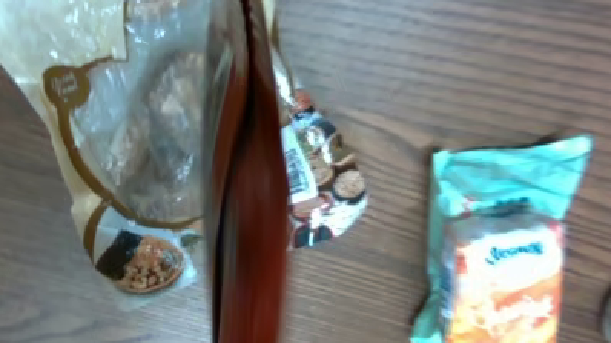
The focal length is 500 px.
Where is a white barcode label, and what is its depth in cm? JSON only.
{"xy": [303, 186], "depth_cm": 24.5}
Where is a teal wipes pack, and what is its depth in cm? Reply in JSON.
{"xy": [487, 177], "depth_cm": 25.4}
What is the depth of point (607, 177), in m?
0.278
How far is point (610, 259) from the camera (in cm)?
29.8
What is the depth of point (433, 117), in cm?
26.2
